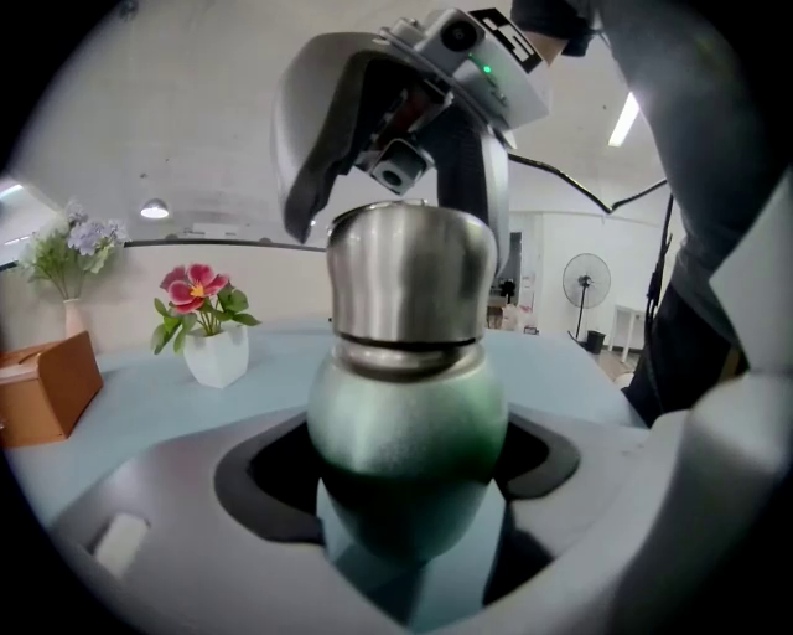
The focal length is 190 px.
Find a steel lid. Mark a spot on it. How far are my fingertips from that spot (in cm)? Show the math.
Where the fingertips would meet: pixel (411, 400), depth ≈ 11.0 cm
Steel lid: pixel (408, 279), depth ≈ 6.1 cm
Forward = object depth − fingertip depth = 6.1 − 11.0 = -4.9 cm
Right of the fingertips ≈ -0.5 cm
Down from the fingertips ≈ -6.5 cm
Total distance = √(forward² + right² + down²) = √((-4.9)² + (-0.5)² + (-6.5)²) = 8.2 cm
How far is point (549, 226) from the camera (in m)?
2.196
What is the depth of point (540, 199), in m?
2.177
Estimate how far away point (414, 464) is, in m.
0.058
